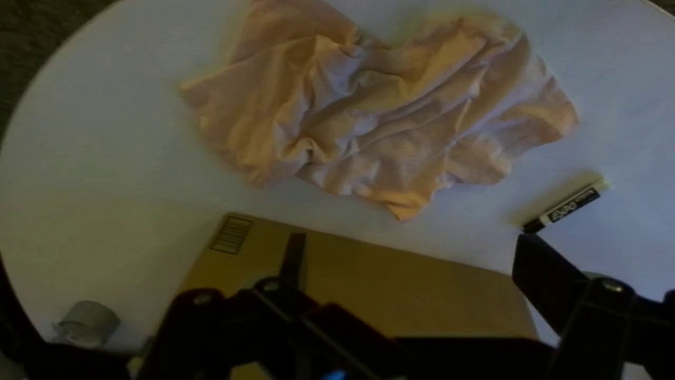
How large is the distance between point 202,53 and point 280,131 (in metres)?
0.133

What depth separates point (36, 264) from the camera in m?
0.732

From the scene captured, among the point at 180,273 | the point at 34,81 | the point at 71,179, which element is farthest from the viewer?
the point at 180,273

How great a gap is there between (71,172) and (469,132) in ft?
1.937

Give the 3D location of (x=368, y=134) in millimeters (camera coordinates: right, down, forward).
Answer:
(37, -73, 491)

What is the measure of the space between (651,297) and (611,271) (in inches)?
3.37

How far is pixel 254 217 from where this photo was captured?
1.949ft

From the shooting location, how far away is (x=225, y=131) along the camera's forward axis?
0.510 m

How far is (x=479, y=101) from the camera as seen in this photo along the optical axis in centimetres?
45.2

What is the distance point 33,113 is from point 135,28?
22.5 cm

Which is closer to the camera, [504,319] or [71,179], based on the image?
[504,319]

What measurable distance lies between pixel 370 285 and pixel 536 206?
0.251 meters

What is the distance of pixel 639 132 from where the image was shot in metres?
0.457

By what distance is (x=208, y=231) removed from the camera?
62.8cm

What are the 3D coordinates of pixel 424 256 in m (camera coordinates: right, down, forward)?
(0.130, 0.099, 0.594)

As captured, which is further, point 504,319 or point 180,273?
point 180,273

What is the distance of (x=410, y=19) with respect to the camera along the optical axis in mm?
422

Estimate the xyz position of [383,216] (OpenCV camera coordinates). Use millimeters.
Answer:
(65, 35, 567)

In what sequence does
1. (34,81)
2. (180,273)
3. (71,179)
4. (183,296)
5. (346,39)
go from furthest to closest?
(180,273) → (71,179) → (34,81) → (346,39) → (183,296)

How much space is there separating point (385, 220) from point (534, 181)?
8.13 inches

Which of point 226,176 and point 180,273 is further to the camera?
point 180,273

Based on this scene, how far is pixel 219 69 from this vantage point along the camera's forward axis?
47.9cm

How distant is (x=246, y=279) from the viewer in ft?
1.586
